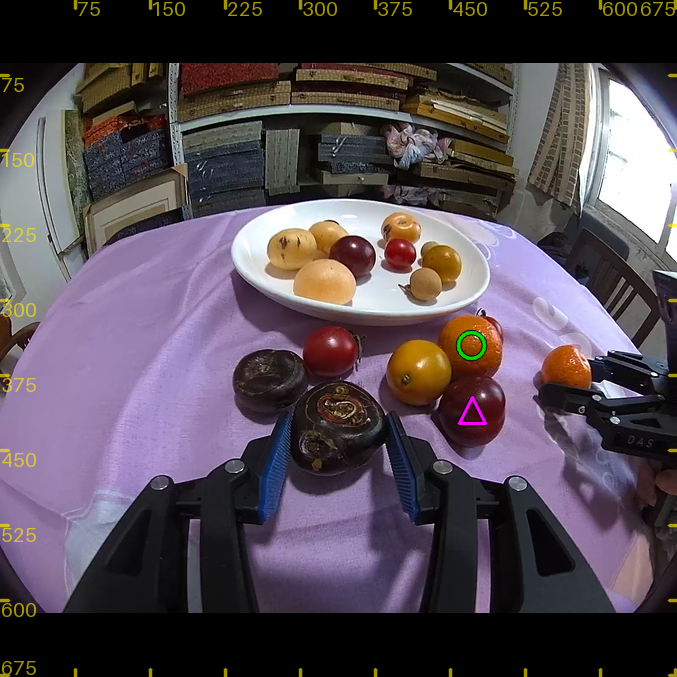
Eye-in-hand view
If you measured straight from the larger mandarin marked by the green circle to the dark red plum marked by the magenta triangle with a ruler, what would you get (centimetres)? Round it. Close to 4 cm.
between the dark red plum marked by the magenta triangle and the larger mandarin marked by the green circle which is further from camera The larger mandarin is further.
